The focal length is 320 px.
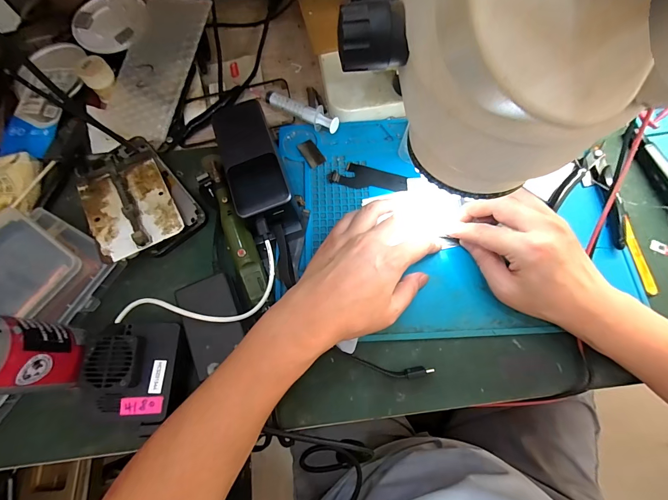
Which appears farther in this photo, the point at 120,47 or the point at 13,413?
the point at 120,47

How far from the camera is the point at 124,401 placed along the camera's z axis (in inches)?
9.87

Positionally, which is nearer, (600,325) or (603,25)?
(603,25)

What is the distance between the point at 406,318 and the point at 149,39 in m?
0.434

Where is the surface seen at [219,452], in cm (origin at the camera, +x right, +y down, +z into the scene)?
(-7.6, 13.5, 21.2)

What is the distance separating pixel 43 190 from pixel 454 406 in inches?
18.45

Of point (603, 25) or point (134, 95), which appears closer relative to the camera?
point (603, 25)

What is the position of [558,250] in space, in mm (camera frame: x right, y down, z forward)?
(175, 0, 248)

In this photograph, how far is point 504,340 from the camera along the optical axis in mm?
294

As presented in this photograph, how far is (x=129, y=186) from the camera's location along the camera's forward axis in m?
0.336

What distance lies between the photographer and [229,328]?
0.273m

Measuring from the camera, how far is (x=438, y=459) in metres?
0.376

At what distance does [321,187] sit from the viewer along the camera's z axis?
13.81 inches

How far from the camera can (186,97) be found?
0.389m

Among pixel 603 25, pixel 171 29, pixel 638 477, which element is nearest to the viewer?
pixel 603 25

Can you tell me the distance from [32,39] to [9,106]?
12.7cm

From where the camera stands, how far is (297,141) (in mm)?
371

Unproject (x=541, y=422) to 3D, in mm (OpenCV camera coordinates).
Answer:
(302, 251, 464)

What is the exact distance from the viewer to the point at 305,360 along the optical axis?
0.751 ft

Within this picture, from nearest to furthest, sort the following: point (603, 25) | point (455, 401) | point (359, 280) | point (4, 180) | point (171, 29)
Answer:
1. point (603, 25)
2. point (359, 280)
3. point (455, 401)
4. point (4, 180)
5. point (171, 29)

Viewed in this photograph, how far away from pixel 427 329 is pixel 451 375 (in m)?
0.044

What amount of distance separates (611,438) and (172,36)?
1.443 metres

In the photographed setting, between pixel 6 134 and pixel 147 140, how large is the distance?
158 mm
